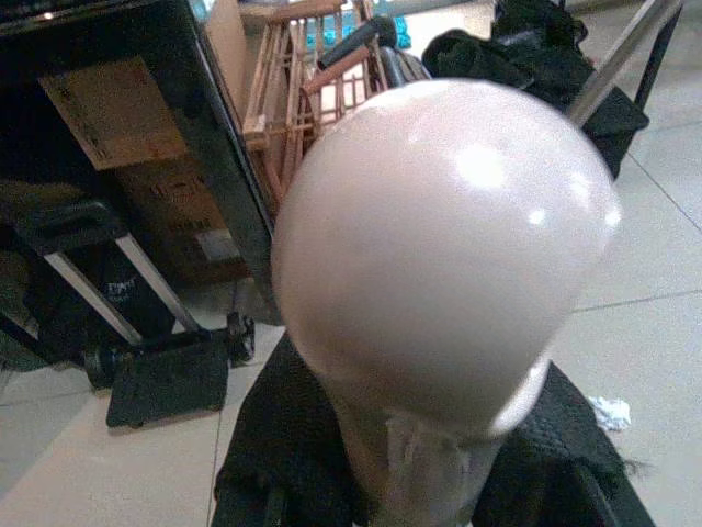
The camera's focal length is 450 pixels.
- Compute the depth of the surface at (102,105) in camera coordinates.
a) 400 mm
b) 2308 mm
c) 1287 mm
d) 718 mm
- d
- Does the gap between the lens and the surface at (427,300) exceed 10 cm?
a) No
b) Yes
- a
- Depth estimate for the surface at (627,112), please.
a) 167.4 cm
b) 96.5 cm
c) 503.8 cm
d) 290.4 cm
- b
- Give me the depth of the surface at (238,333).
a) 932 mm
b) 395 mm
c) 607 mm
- a
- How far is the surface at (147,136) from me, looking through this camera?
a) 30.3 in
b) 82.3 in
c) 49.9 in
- a
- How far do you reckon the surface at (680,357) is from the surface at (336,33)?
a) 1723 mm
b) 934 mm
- b
